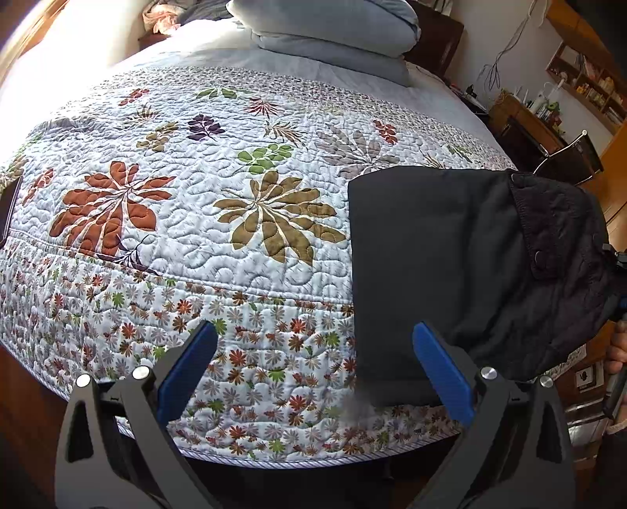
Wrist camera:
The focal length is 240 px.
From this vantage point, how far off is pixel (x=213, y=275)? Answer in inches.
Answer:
7.9 inches
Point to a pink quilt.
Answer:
I can't answer that: there isn't a pink quilt in the photo.
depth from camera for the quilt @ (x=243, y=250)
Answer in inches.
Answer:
8.7 inches
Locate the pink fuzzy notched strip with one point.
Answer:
I don't see the pink fuzzy notched strip anywhere in the frame.
